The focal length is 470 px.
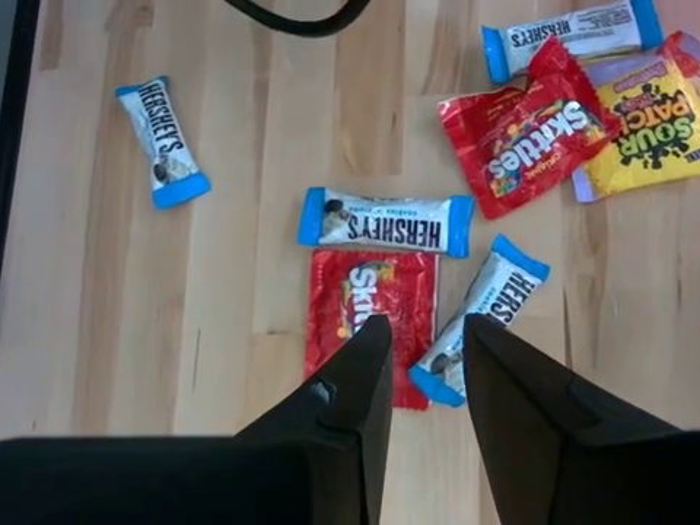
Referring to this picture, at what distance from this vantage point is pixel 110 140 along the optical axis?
12.98 inches

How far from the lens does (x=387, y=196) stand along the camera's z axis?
272mm

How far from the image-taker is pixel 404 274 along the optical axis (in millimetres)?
257

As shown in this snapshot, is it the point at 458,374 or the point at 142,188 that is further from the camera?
the point at 142,188

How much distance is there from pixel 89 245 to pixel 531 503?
1.062 ft

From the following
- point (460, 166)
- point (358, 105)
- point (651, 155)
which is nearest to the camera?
point (651, 155)

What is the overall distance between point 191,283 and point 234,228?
0.043 meters

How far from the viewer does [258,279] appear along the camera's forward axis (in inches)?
11.27

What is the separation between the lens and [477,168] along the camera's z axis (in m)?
0.255

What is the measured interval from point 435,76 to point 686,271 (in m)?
0.173

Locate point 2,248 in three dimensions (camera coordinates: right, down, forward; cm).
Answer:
(-23.4, -0.9, 34.0)

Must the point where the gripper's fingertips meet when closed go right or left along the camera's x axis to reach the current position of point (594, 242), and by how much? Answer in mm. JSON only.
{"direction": "right", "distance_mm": 108}

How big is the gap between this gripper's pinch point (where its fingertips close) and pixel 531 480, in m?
0.043

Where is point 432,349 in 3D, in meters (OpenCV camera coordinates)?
(0.042, 0.044, 0.239)

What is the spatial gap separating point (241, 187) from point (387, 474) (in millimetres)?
187

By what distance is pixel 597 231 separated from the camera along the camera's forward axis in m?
0.237

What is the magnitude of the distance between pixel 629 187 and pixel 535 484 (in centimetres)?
21.3

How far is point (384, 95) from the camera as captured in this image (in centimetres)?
28.1

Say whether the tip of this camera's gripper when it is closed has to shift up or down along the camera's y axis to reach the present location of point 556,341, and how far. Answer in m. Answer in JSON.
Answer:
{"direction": "down", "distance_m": 0.023}

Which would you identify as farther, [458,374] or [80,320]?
[80,320]

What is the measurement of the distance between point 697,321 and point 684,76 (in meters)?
0.122

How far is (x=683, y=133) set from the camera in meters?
0.217

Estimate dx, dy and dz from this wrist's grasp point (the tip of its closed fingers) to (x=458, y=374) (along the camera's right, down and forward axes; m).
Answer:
(0.034, 0.038, 0.124)

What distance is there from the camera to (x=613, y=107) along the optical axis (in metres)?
0.230

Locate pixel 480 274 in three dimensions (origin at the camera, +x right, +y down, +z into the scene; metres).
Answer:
(0.068, 0.006, 0.241)

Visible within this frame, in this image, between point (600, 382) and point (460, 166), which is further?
point (460, 166)

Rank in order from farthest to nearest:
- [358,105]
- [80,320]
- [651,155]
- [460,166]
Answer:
[80,320]
[358,105]
[460,166]
[651,155]
